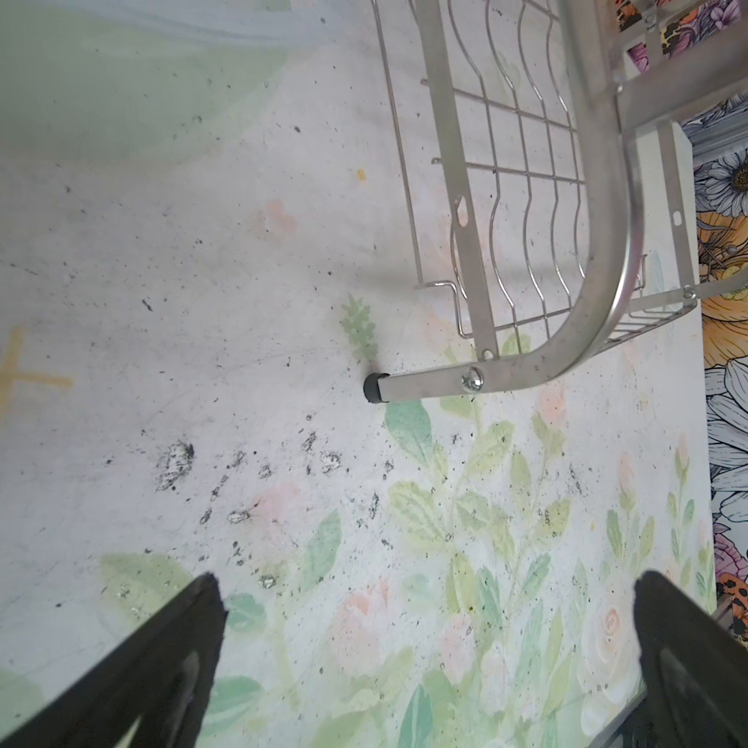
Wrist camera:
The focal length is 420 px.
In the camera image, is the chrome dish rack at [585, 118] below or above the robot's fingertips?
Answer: Above.
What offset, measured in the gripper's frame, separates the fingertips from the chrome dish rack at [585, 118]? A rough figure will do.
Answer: Right 0.04 m, up 0.09 m, forward 0.07 m.
